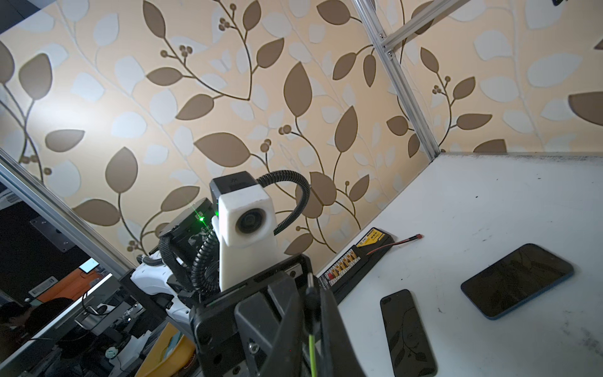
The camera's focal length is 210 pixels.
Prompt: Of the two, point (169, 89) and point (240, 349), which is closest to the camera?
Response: point (240, 349)

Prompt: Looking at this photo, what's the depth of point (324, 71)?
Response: 67.8cm

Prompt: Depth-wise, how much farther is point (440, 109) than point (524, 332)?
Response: 37.5cm

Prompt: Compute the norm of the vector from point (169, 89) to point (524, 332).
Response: 86.3cm

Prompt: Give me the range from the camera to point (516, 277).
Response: 35.5cm

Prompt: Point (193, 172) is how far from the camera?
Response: 62.2cm

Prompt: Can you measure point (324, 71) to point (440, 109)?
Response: 39.2cm

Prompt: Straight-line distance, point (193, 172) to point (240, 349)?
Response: 56.1cm

